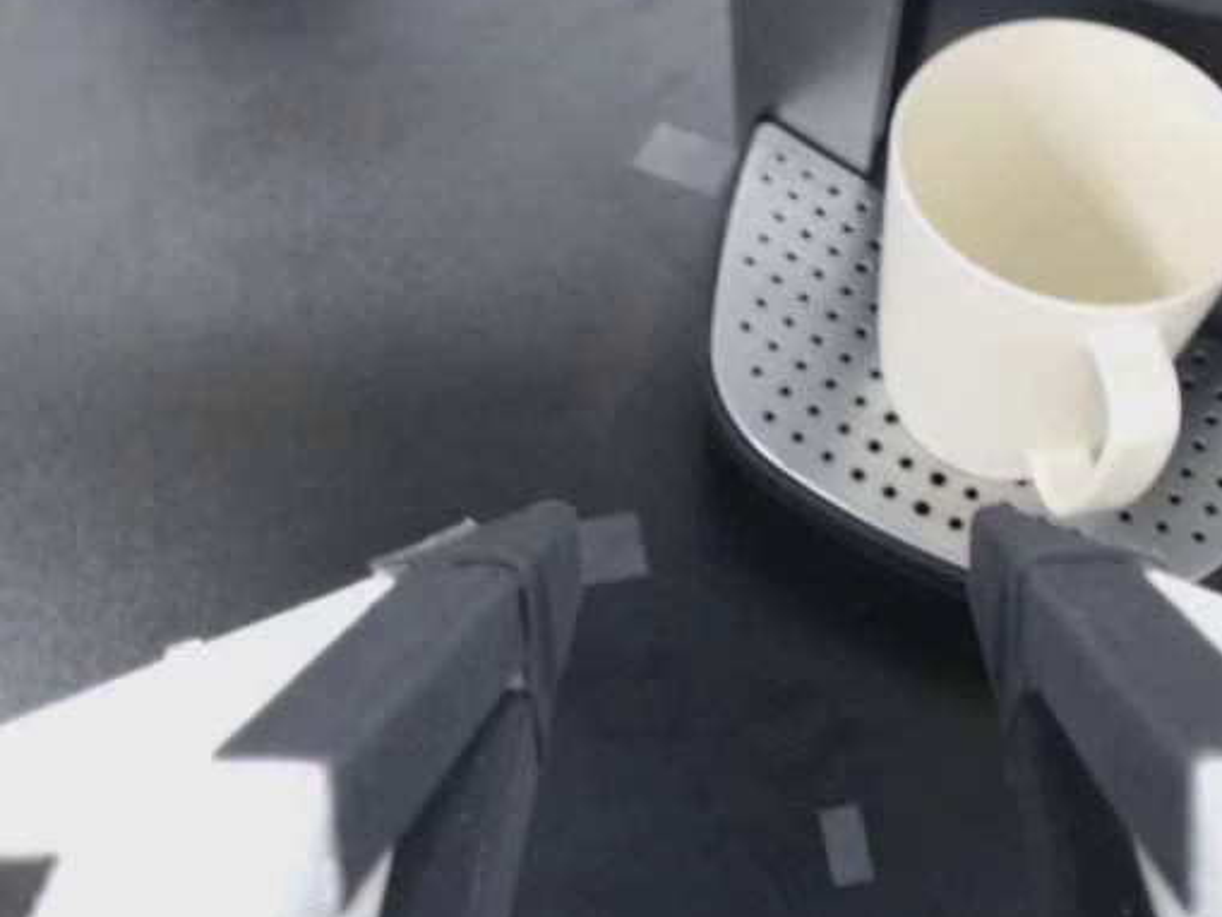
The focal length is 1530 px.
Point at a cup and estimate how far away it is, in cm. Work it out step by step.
Location: (1069, 248)
Edge pixels: (957, 468), (1132, 34)
Span in the image = √((1132 - 957)² + (468 - 34)²) = 468 px
Real span ≈ 10.8 cm
Depth = focal length · real span / span in the image = 1530 · 10.8 / 468 = 35.3 cm
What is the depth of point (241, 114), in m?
0.466
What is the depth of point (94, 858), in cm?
6.3
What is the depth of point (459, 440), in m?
0.417
